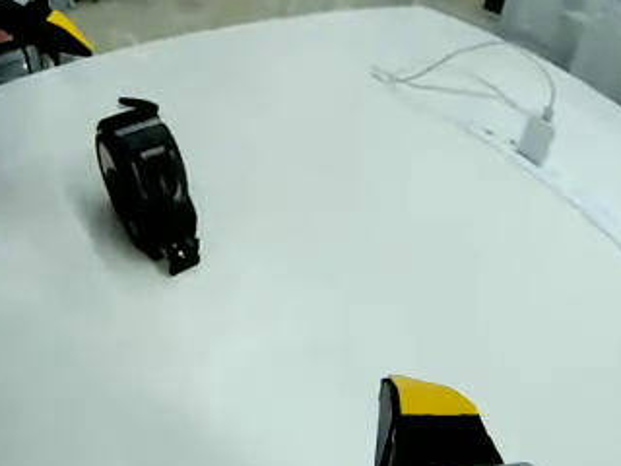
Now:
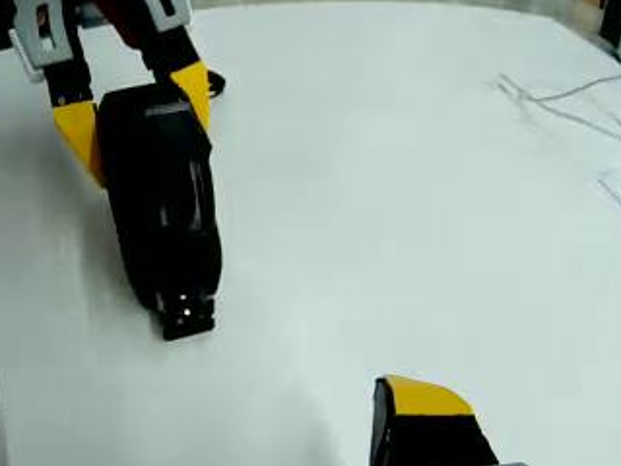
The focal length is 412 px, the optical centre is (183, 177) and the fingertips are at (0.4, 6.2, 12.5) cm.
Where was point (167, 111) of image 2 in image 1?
[147, 125]
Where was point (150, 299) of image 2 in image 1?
[154, 251]
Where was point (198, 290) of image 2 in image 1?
[189, 236]
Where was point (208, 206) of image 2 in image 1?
[183, 181]
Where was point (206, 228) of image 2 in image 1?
[184, 197]
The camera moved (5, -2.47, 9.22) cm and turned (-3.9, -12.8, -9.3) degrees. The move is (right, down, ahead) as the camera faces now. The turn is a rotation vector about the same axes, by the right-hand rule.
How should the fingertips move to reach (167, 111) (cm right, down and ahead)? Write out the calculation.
Same point in image 1: (147, 125)
Lens distortion: small
Without the rotation = (147, 125) rotated by (3.9, 12.8, 9.3) degrees = (251, 98)
Parallax in x = 251 - 167 = 84 px
Pixels from centre = 251 - 183 = 68 px
Depth = (focal length * move right - pixels from centre * move ahead) / parallax = (412 * 5 - 68 * 9.22) / 84 = (2060 - 626.96) / 84 = 1433.04 / 84 = 17.1 cm
Right of the camera = (x - centre x) * depth / focal length = (167 - 183) * 17.1 / 412 = -0.7 cm
Down from the camera = (y - centre y) * depth / focal length = (111 - 177) * 17.1 / 412 = -2.7 cm
From the fingertips = (right, down, depth) - fingertips = (-0.7, -2.7, 17.1) - (0.4, 6.2, 12.5) = (-1.1, -8.9, 4.6) cm
Would the fingertips close on that exact spot? no
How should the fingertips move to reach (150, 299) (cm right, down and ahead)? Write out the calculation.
Same point in image 1: (154, 251)
Lens distortion: small
Without the rotation = (154, 251) rotated by (3.9, 12.8, 9.3) degrees = (237, 225)
Parallax in x = 237 - 150 = 87 px
Pixels from centre = 237 - 183 = 54 px
Depth = (focal length * move right - pixels from centre * move ahead) / parallax = (412 * 5 - 54 * 9.22) / 87 = (2060 - 497.88) / 87 = 1562.12 / 87 = 18.0 cm
Right of the camera ~ -1.5 cm
Down from the camera ~ 5.5 cm
From the fingertips = (right, down, depth) - fingertips = (-1.5, 5.5, 18.0) - (0.4, 6.2, 12.5) = (-1.9, -0.7, 5.5) cm
Would the fingertips close on that exact spot? no
